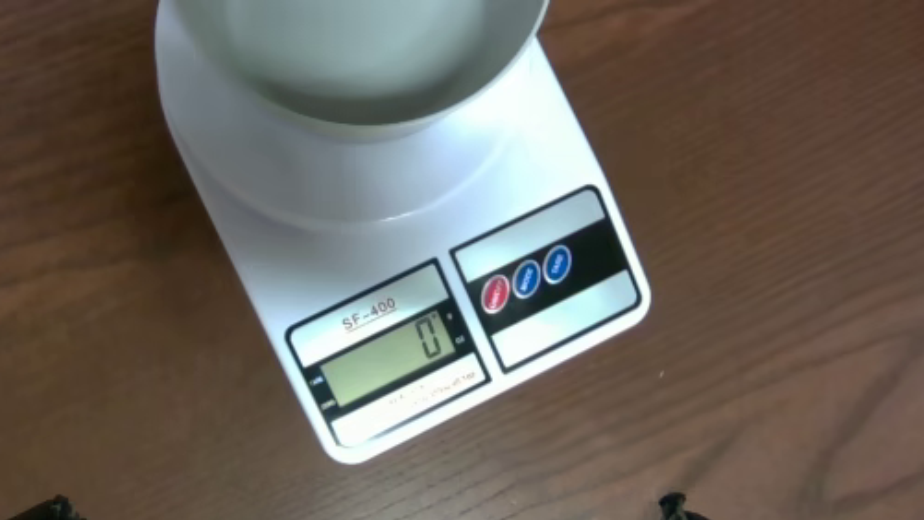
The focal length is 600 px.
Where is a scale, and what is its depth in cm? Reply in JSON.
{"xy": [430, 248], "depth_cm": 23.9}
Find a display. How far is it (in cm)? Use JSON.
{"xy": [414, 347], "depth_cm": 24.1}
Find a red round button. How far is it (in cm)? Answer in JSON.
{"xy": [495, 294], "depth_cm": 24.4}
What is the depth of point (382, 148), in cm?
21.8
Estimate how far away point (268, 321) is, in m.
0.234
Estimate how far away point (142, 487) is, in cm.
24.9
